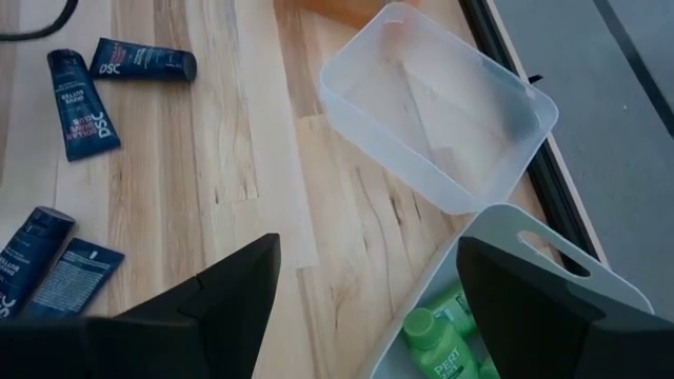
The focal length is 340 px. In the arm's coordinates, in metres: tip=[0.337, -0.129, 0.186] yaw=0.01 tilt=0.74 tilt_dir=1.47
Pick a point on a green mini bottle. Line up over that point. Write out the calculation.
Green mini bottle: at (448, 306)
Where the gripper would land: (326, 296)
Gap right in the picture ≈ 0.095 m
Gap up in the picture ≈ -0.010 m
Picture right, in the arm's axes = (cos(yaw), sin(yaw)) = (cos(0.01), sin(0.01)) = (1.000, 0.010)
Picture up, in the arm's axes = (-sin(yaw), cos(yaw)) = (-0.010, 1.000)
Move = gap right * picture right + gap up * picture up = 0.095 * (1.000, 0.010) + (-0.010) * (-0.010, 1.000) = (0.095, -0.009) m
New position = tip + move = (0.337, -0.129) + (0.095, -0.009) = (0.432, -0.138) m
Distance to move = sqrt(0.095^2 + (-0.009)^2) = 0.095 m
Lined up before moving (within 0.02 m)? 0.095 >= 0.02, so no
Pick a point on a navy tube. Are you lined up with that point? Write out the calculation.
Navy tube: at (124, 59)
Where the gripper would land: (326, 296)
Gap right in the picture ≈ -0.205 m
Gap up in the picture ≈ 0.220 m
Picture right, in the arm's axes = (cos(yaw), sin(yaw)) = (cos(0.01), sin(0.01)) = (1.000, 0.010)
Picture up, in the arm's axes = (-sin(yaw), cos(yaw)) = (-0.010, 1.000)
Move = gap right * picture right + gap up * picture up = -0.205 * (1.000, 0.010) + 0.220 * (-0.010, 1.000) = (-0.207, 0.218) m
New position = tip + move = (0.337, -0.129) + (-0.207, 0.218) = (0.130, 0.089) m
Distance to move = sqrt((-0.207)^2 + 0.218^2) = 0.301 m
Lined up (within 0.02 m)? 0.301 >= 0.02, so no
